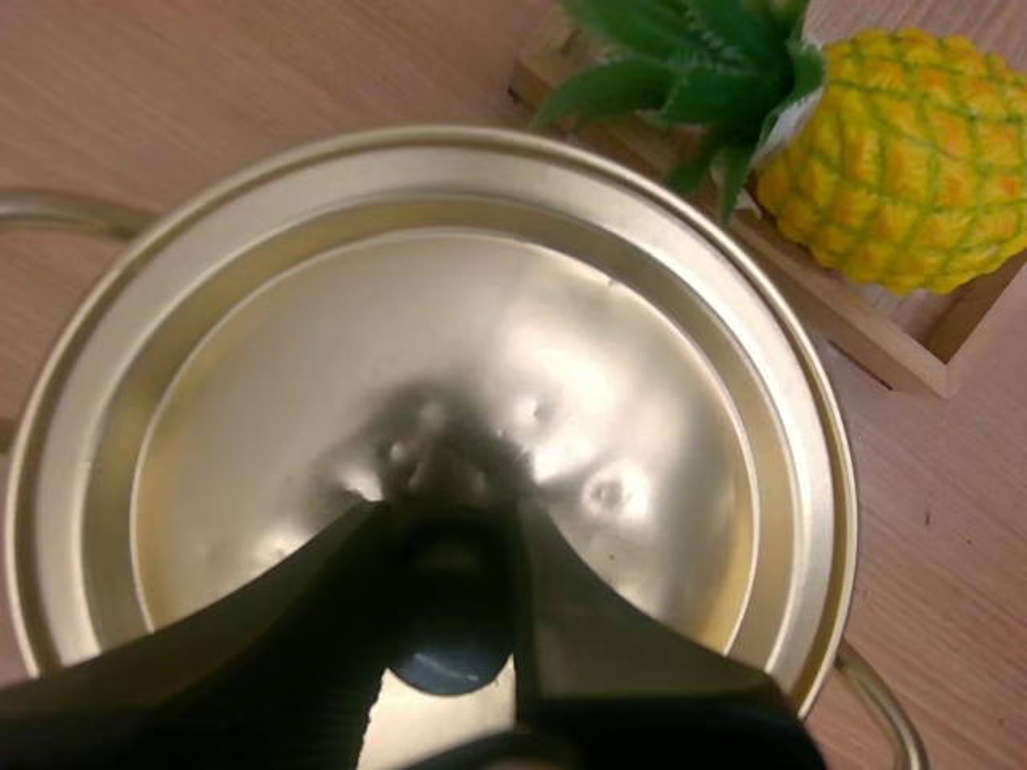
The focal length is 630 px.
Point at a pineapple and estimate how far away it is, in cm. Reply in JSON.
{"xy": [901, 180], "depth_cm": 13.5}
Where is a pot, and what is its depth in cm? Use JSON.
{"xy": [379, 303], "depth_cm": 12.5}
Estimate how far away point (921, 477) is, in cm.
21.7
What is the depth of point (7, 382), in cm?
18.4
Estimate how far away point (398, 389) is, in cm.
12.8
